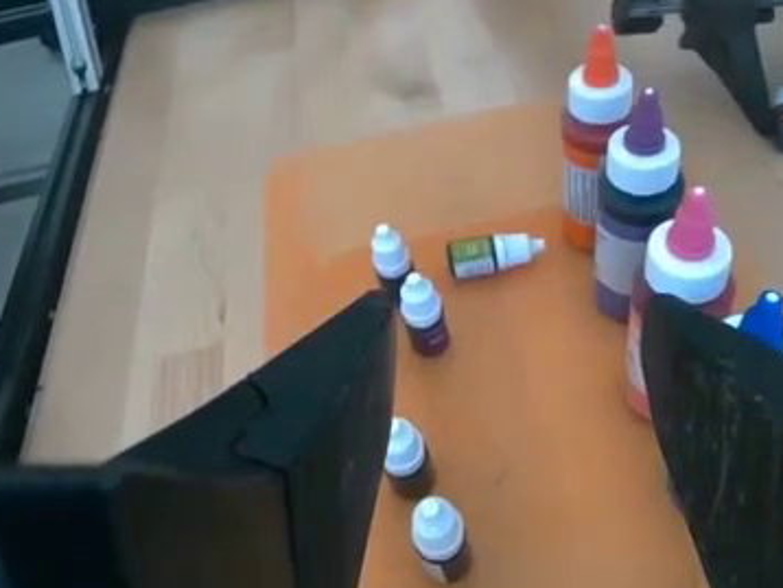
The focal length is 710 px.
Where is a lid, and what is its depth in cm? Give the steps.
Location: (440, 532)
Edges: (438, 497), (438, 560)
Apparent size = 560 - 497 = 63 px
Physical size ≈ 2.0 cm
Depth = focal length * physical size / apparent size = 710 * 2.0 / 63 = 22.5 cm
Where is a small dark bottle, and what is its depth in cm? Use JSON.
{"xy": [410, 473], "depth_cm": 27.0}
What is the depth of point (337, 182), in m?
0.43
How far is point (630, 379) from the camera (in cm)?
28.8
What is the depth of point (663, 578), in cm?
25.5
